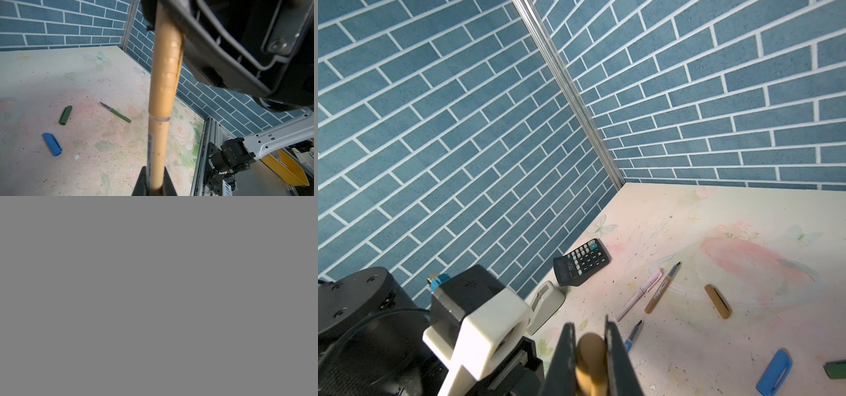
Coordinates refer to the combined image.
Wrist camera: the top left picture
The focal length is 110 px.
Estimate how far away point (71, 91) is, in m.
0.365
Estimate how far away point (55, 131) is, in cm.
27.7
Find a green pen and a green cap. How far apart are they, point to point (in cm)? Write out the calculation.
Green pen: at (117, 112), depth: about 38.4 cm
Green cap: at (65, 115), depth: about 30.4 cm
Gap in the image plane: about 11.6 cm
Depth gap = 38.4 - 30.4 = 8.0 cm
Straight-line distance = sqrt(gap in the image plane^2 + depth gap^2) = sqrt(11.6^2 + 8.0^2) = 14.1 cm
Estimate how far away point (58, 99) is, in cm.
32.9
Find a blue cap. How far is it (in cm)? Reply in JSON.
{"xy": [51, 144], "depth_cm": 25.1}
